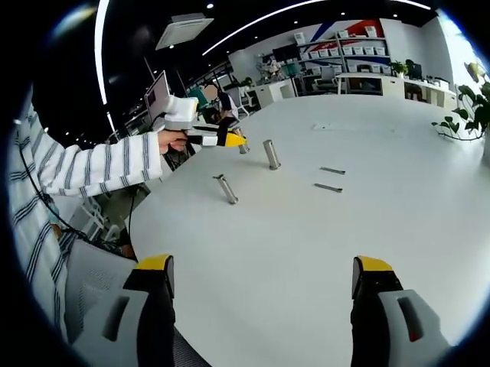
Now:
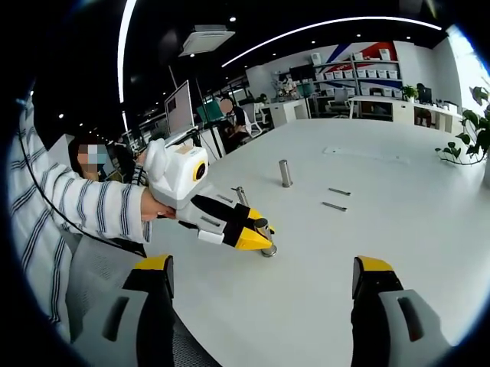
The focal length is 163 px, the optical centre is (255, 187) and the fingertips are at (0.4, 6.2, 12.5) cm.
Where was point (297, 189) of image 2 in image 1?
[286, 171]
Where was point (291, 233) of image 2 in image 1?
[281, 221]
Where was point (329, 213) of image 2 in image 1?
[323, 195]
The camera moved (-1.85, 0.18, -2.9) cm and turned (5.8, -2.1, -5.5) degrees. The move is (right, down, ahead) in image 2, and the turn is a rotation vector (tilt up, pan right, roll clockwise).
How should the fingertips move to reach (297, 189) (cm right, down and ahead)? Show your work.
Same point in image 1: (286, 171)
Lens distortion: small
Without the rotation = (286, 171) rotated by (-5.8, 2.1, 5.5) degrees = (293, 191)
Disparity in x = 293 - 297 = -4 px, too small to triangulate
Depth by eye ≈ 36.8 cm
Right of the camera ≈ 9.8 cm
Down from the camera ≈ 0.6 cm
From the fingertips = (right, down, depth) - fingertips = (9.8, 0.6, 36.8) - (0.4, 6.2, 12.5) = (9.4, -5.6, 24.3) cm
Between the fingers? no
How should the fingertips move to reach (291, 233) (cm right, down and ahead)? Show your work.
Same point in image 1: (281, 221)
Lens distortion: small
Without the rotation = (281, 221) rotated by (-5.8, 2.1, 5.5) degrees = (284, 242)
Disparity in y = 242 - 233 = 9 px, too small to triangulate
Depth by eye ≈ 26.5 cm
Right of the camera ≈ 6.2 cm
Down from the camera ≈ 7.9 cm
From the fingertips = (right, down, depth) - fingertips = (6.2, 7.9, 26.5) - (0.4, 6.2, 12.5) = (5.8, 1.7, 14.0) cm
Between the fingers? no
